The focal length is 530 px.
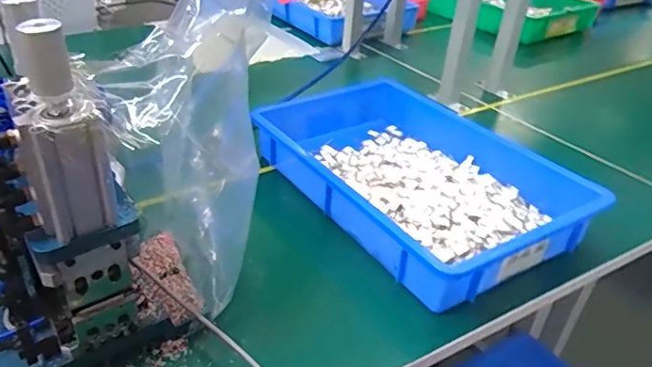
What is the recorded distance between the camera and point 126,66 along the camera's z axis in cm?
45.9

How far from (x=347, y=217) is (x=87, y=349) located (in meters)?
0.348

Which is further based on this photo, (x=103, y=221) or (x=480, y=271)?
(x=480, y=271)

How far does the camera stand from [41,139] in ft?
1.149

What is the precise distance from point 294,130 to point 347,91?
0.414 ft

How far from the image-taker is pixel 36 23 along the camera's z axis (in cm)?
33.6

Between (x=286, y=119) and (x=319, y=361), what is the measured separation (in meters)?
0.450

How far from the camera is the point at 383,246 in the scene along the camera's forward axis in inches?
25.20

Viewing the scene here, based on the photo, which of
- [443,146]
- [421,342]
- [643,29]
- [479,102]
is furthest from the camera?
[643,29]

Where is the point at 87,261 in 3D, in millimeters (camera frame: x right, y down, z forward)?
(-201, 66, 425)

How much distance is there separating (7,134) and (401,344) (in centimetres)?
42.7

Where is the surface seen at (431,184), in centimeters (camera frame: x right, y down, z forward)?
(14.1, 0.1, 74.4)

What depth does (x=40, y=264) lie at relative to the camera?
405 mm

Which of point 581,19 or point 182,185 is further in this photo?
point 581,19

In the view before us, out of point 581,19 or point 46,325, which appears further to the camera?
point 581,19

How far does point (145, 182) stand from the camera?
66.4 cm

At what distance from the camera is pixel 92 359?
48.0 centimetres

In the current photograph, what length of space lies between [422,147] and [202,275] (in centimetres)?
45.6

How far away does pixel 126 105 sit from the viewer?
17.29 inches

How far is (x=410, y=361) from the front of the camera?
1.808ft

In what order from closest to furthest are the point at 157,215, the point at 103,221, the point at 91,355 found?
the point at 103,221, the point at 91,355, the point at 157,215

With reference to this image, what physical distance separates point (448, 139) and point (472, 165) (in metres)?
0.070

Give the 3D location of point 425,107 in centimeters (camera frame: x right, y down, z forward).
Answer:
(16.5, -12.8, 91.5)
